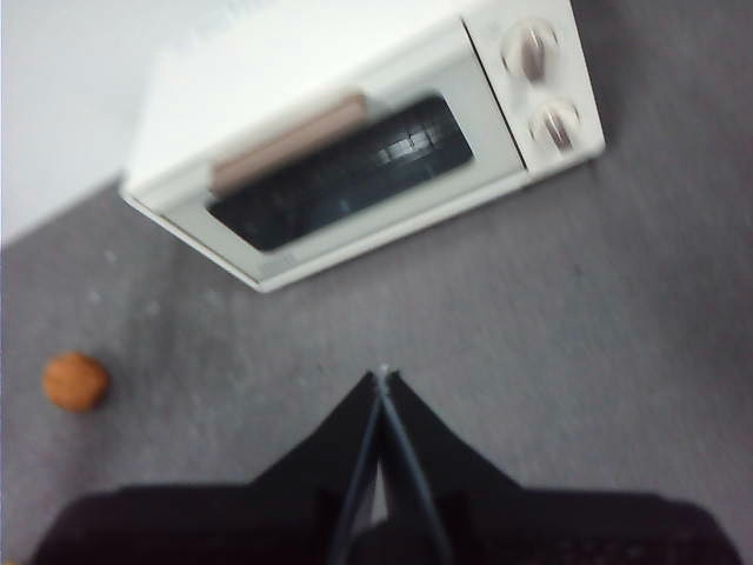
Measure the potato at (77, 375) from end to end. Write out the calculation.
Real span ≈ 6.4 cm
Opposite edges: (65, 409), (85, 355)
Span in pixels = √((85 − 65)² + (409 − 355)²) = 58 px
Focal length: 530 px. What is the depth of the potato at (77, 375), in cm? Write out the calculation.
Distance = focal length × real span ÷ span in pixels = 530 × 6.4 ÷ 58 = 58.5 cm
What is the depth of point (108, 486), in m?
0.559
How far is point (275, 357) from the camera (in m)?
0.541
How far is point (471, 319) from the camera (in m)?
0.458
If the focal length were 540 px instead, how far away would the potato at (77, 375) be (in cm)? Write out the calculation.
Distance = focal length × real span ÷ span in pixels = 540 × 6.4 ÷ 58 = 59.6 cm
